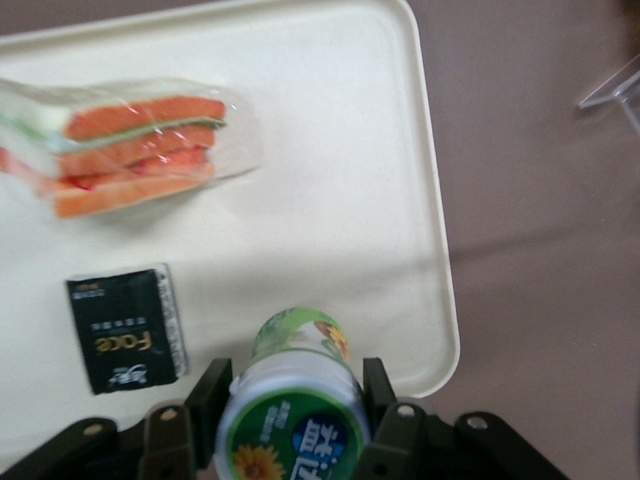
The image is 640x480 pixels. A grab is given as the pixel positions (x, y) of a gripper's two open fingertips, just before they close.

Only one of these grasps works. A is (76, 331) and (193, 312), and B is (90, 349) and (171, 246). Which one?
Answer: A

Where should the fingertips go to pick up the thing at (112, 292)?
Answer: [[61, 304], [198, 293]]

